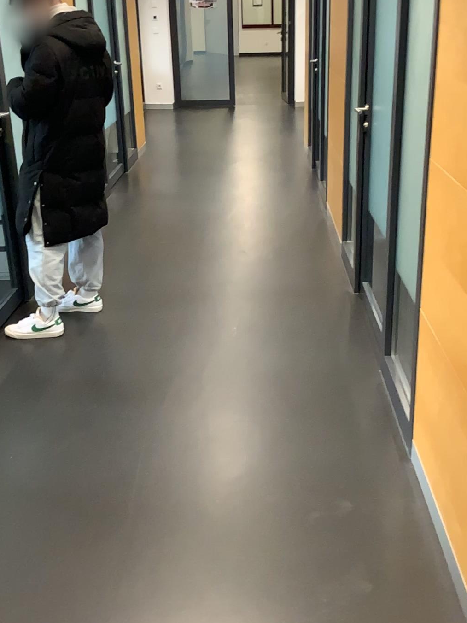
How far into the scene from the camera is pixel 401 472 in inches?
99.6

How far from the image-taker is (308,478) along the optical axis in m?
2.54

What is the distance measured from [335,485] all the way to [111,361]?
1.32 metres

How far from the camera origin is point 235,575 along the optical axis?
7.00ft

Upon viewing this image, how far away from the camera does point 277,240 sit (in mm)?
4919

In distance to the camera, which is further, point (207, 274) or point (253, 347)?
point (207, 274)

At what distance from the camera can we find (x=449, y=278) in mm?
1977

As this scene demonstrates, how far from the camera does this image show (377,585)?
207 centimetres

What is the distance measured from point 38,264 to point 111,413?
1.20m

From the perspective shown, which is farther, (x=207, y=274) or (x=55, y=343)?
(x=207, y=274)

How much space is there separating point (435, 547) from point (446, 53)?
1.41m

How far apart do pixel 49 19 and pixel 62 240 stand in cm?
105

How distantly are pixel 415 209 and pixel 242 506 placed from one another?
1110mm

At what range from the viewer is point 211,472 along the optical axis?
2594 mm

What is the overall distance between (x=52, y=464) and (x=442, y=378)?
4.57ft

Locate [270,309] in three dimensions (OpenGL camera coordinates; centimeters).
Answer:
(19, 1, -386)

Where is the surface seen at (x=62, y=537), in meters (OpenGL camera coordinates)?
(-0.51, -0.68, -2.31)

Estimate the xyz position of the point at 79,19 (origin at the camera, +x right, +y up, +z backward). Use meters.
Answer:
(-0.71, 1.35, -3.34)

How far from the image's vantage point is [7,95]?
134 inches

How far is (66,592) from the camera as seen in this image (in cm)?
210
